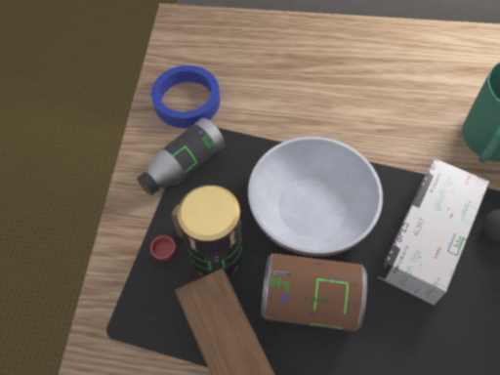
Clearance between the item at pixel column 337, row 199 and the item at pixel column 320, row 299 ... 0.7 cm
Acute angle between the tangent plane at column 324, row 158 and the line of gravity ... 47°
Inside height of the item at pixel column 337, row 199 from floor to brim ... 4.1 cm
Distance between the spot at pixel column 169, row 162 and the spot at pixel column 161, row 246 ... 10.7 cm
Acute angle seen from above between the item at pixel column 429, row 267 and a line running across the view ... 61°
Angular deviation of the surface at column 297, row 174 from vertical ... 64°
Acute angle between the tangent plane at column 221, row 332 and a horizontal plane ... 0°
